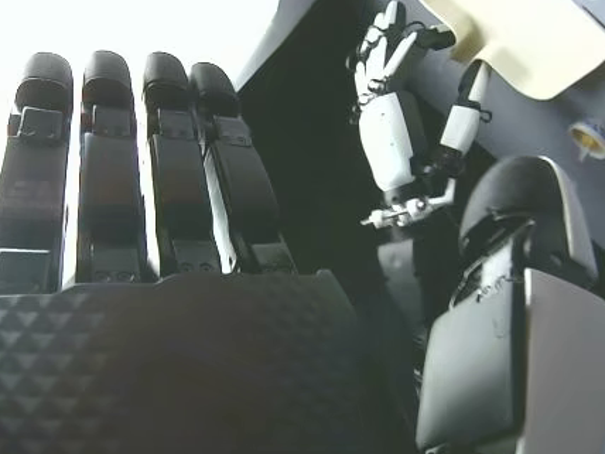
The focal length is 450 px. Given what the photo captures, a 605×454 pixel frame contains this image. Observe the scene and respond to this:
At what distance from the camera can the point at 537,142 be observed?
23.44 inches

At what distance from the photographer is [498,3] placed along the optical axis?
0.401 metres

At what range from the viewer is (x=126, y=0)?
462 millimetres

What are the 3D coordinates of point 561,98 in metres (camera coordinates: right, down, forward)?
(0.259, -0.128, 0.467)

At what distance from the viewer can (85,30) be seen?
45.2 cm

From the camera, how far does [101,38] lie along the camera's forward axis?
18.44 inches

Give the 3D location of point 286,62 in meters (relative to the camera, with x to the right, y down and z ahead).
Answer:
(-0.023, -0.229, 0.641)

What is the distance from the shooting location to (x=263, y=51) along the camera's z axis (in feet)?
1.984

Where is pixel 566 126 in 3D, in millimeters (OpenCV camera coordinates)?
(285, -109, 506)

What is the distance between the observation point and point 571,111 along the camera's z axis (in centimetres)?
47.1

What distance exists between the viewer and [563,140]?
0.541 metres

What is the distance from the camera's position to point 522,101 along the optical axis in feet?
1.760
